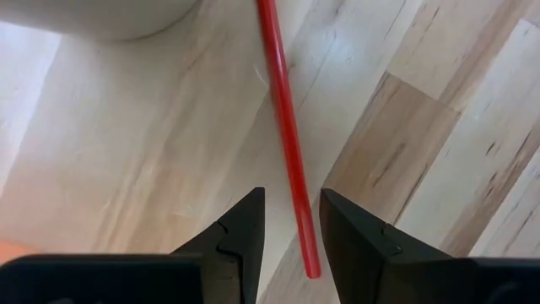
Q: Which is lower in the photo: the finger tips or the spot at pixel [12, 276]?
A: The spot at pixel [12, 276]
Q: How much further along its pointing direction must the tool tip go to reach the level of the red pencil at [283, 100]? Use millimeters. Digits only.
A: 27
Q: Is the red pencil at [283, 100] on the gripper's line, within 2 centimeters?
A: No
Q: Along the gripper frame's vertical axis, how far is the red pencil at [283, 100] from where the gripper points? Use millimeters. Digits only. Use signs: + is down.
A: -36
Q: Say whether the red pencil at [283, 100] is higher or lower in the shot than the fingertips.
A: Higher
